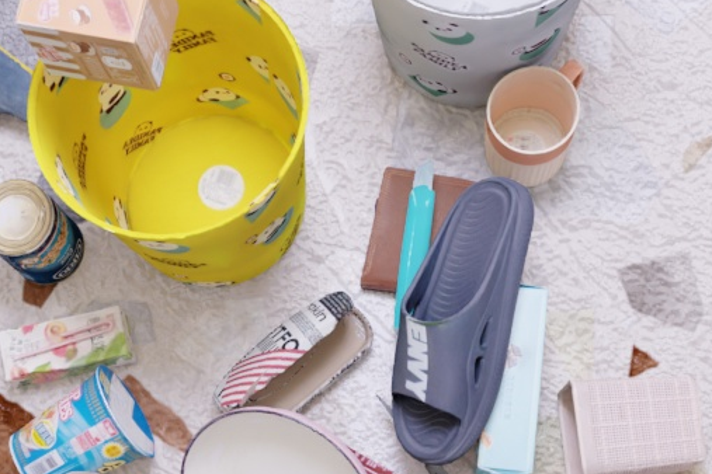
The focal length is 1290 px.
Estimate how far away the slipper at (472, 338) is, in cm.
113.9
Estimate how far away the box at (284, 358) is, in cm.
121.3
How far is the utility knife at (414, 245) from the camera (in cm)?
120.5
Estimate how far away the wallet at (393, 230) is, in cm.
123.4
